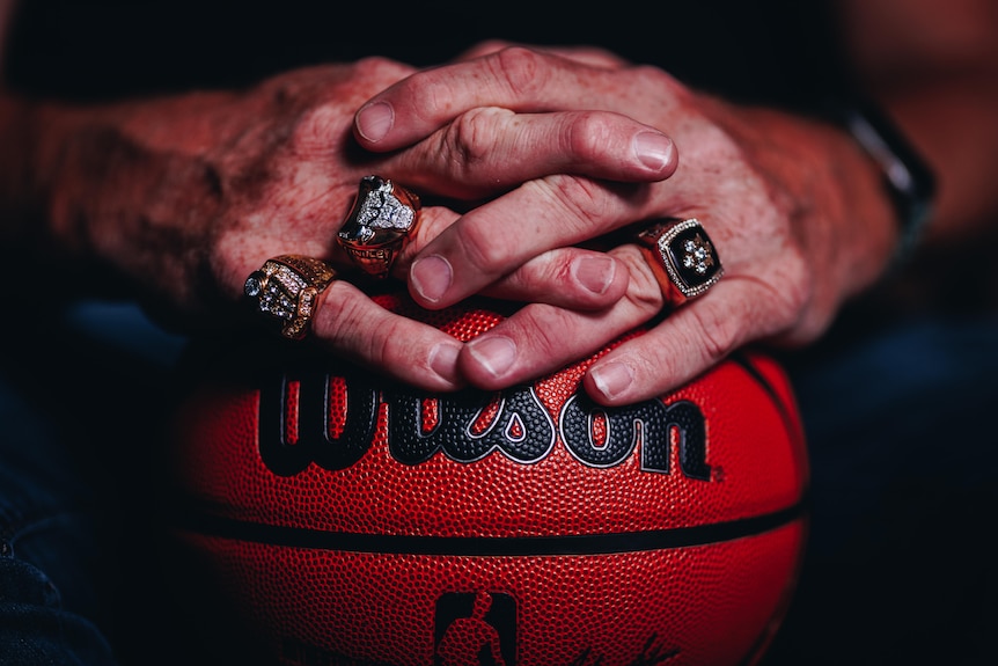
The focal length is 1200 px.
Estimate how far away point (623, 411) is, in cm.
41.0
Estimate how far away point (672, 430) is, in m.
0.417
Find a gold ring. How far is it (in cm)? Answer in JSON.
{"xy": [379, 224], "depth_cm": 40.3}
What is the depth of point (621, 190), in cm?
41.2
